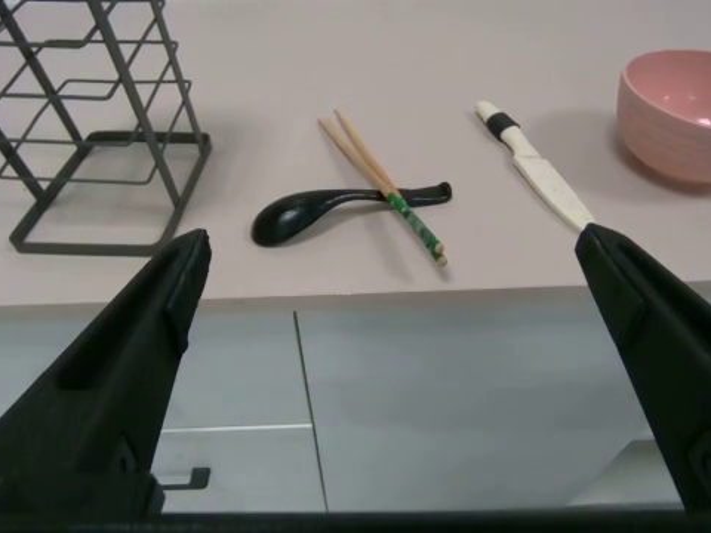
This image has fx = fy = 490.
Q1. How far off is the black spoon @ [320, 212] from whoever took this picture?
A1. 36.7 centimeters.

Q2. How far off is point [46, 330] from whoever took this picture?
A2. 36.8 centimeters.

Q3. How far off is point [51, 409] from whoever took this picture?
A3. 7.5 centimeters.

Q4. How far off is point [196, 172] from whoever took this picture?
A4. 42.5 centimeters.

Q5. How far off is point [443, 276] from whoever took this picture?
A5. 34.5 centimeters.

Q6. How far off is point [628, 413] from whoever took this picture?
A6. 52.4 centimeters.

